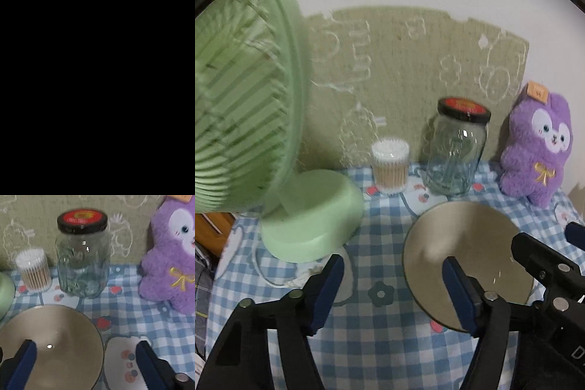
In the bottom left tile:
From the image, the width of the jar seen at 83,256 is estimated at 3 inches.
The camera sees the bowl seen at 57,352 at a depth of 8 inches.
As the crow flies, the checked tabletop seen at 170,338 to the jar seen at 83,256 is 7 inches.
